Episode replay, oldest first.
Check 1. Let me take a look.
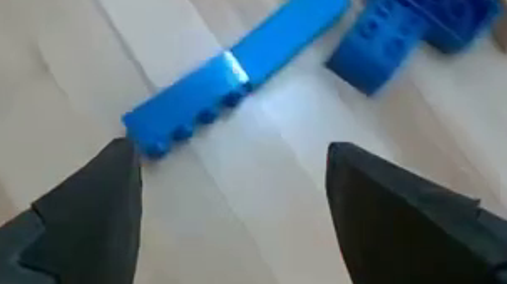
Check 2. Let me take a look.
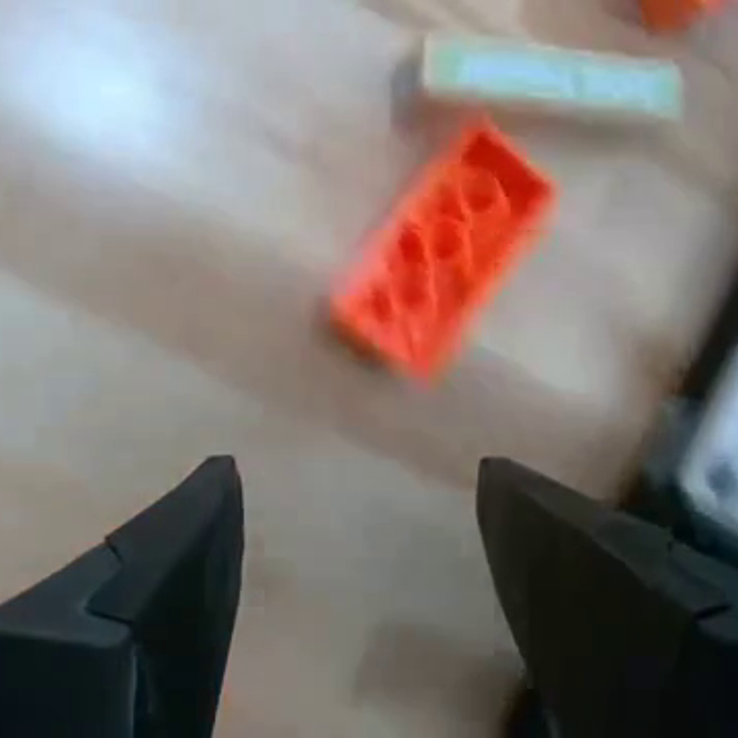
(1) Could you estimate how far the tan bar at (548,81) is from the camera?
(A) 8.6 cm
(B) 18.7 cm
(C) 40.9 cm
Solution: B
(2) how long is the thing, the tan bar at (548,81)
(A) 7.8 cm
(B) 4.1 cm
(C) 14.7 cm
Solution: A
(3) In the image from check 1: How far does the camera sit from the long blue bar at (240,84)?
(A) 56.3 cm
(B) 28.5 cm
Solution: B
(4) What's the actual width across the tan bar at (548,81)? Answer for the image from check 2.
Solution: 1.9 cm
